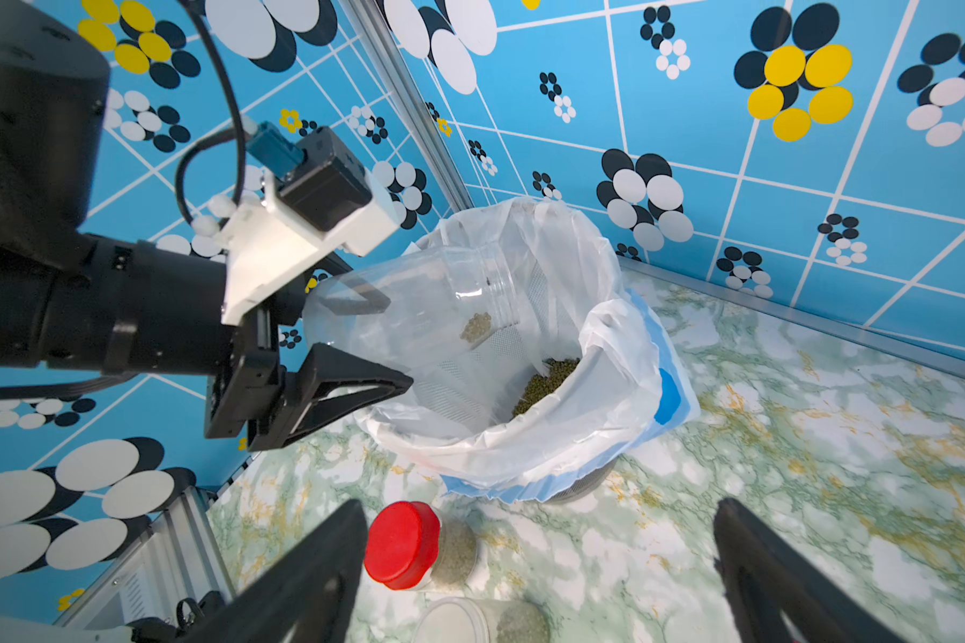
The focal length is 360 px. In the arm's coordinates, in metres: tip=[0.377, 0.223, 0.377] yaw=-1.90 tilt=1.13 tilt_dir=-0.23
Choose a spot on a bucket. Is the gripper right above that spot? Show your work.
Bucket: at (625, 356)
Where the gripper would land: (605, 589)
Error right in the picture ~ 0.038 m
Error up in the picture ~ 0.107 m
Picture right, in the arm's axes = (cos(yaw), sin(yaw)) = (cos(-1.90), sin(-1.90)) = (-0.323, -0.946)
Picture up, in the arm's axes = (-sin(yaw), cos(yaw)) = (0.946, -0.323)
Move = error right * picture right + error up * picture up = 0.038 * (-0.323, -0.946) + 0.107 * (0.946, -0.323) = (0.089, -0.071) m
New position = tip + move = (0.377, 0.223) + (0.089, -0.071) = (0.466, 0.152) m
Distance to move = sqrt(0.089**2 + (-0.071)**2) = 0.114 m
Lined up (within 0.02 m)? 0.114 >= 0.02, so no
